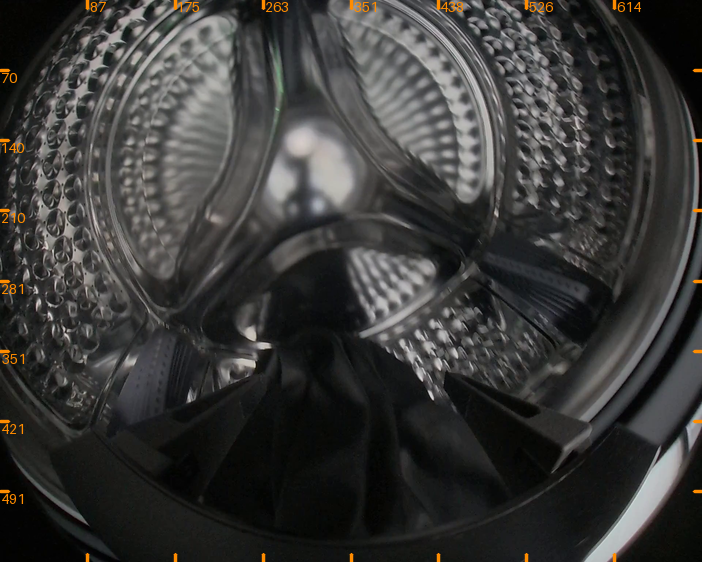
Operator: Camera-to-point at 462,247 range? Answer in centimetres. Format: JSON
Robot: {"answer_cm": 24.8}
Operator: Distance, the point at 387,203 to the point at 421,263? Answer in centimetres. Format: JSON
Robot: {"answer_cm": 10.4}
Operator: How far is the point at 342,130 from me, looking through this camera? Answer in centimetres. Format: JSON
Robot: {"answer_cm": 13.2}
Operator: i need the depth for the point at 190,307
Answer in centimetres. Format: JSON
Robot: {"answer_cm": 17.7}
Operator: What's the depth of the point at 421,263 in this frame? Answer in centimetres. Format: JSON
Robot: {"answer_cm": 25.0}
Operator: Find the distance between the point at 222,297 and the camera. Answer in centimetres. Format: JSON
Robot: {"answer_cm": 18.4}
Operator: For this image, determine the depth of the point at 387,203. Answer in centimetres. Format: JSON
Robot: {"answer_cm": 18.3}
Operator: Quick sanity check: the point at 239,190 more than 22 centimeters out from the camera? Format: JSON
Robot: {"answer": false}
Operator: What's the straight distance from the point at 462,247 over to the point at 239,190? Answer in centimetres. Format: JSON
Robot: {"answer_cm": 27.9}
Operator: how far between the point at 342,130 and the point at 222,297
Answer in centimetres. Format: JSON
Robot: {"answer_cm": 20.2}
